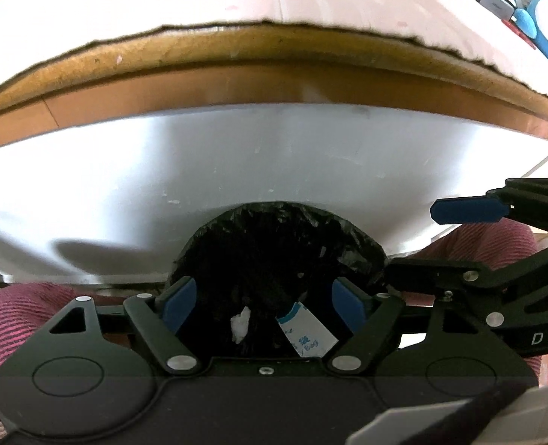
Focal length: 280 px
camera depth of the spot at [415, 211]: 44.1 centimetres
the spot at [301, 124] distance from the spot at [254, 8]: 13.2 centimetres
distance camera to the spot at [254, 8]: 10.0 centimetres
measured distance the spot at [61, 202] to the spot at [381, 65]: 34.8 centimetres
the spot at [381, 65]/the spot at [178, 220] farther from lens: The spot at [178, 220]
